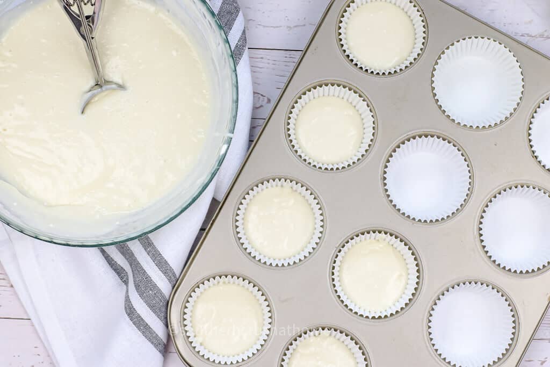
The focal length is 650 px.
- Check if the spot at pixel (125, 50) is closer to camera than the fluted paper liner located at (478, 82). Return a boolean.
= True
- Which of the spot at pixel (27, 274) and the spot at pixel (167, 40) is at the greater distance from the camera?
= spot at pixel (27, 274)
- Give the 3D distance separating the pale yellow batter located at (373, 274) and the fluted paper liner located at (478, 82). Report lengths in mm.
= 168
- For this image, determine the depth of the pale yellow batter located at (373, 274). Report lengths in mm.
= 498
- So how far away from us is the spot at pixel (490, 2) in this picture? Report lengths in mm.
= 514
